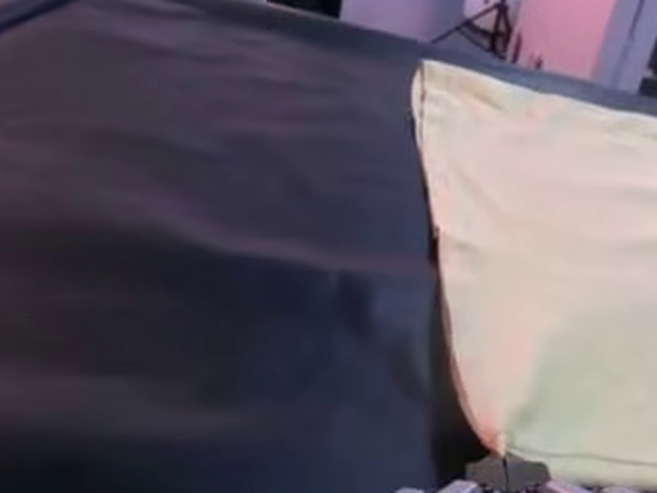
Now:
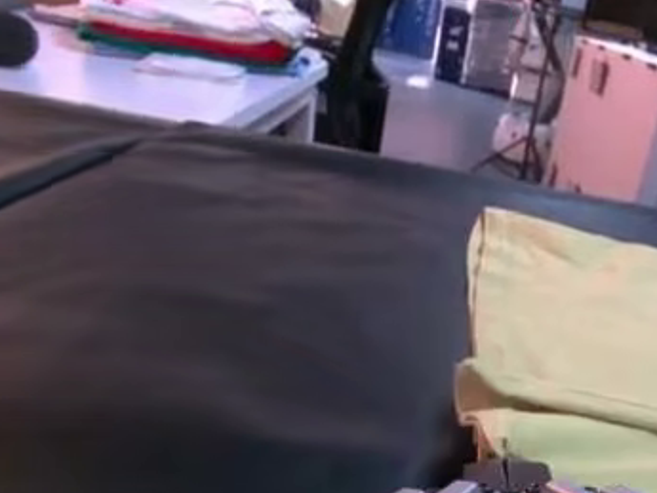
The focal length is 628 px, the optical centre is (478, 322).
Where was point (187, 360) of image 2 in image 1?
[146, 191]
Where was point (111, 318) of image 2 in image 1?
[76, 154]
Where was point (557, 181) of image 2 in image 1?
[520, 53]
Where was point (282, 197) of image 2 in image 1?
[228, 53]
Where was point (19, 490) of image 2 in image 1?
[19, 276]
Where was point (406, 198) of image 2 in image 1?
[348, 61]
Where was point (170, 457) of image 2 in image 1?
[136, 261]
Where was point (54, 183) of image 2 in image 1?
[5, 29]
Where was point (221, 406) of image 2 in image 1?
[177, 227]
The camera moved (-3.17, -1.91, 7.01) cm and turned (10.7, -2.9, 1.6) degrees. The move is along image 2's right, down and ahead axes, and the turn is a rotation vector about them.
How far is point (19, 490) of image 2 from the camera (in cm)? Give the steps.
In image 1: (19, 276)
Lens distortion: small
Corrected for the turn = (19, 276) rotated by (-10.7, 2.9, -1.6) degrees = (64, 405)
Parallax in y = 405 - 490 = -85 px
Pixels from centre = 405 - 322 = 83 px
Depth = (focal length · move down - pixels from centre · move ahead) / parallax = (628 · (-1.91) - 83 · 7.01) / (-85) = (-1199.48 - 581.83) / (-85) = -1781.31 / (-85) = 21.0 cm
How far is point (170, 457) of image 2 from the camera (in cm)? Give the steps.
In image 1: (136, 261)
Lens distortion: small
Corrected for the turn = (136, 261) rotated by (-10.7, 2.9, -1.6) degrees = (176, 388)
Parallax in y = 388 - 457 = -69 px
Pixels from centre = 388 - 322 = 66 px
Depth = (focal length · move down - pixels from centre · move ahead) / parallax = (628 · (-1.91) - 66 · 7.01) / (-69) = (-1199.48 - 462.66) / (-69) = -1662.14 / (-69) = 24.1 cm
